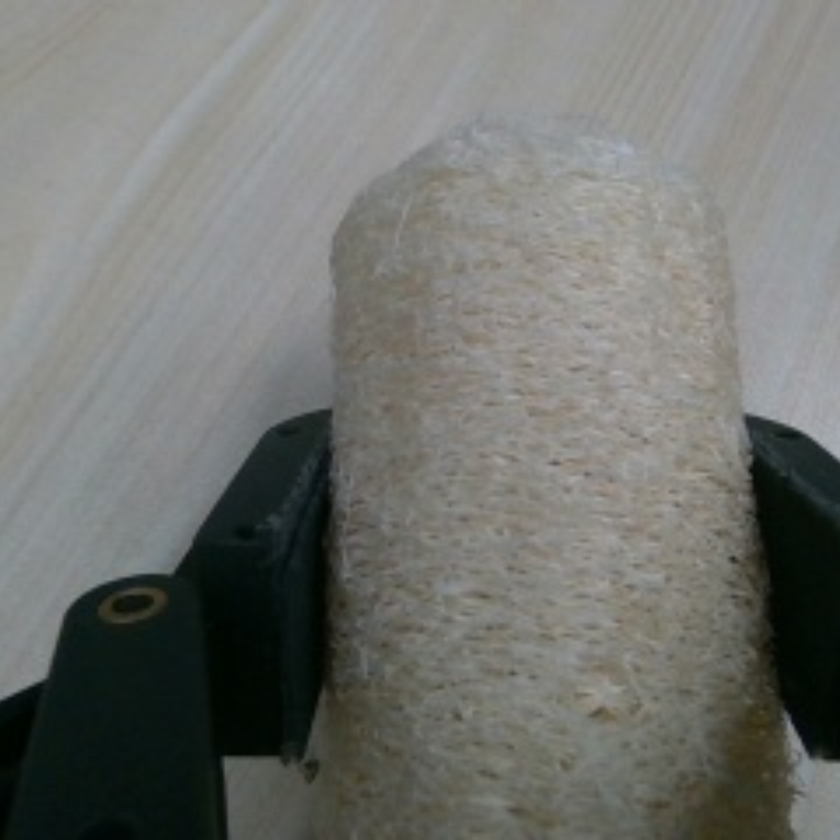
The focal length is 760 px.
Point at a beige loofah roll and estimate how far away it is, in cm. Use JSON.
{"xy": [551, 698], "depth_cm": 5.6}
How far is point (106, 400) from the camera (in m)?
0.124
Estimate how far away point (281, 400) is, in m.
0.126
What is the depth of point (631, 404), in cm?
6.4
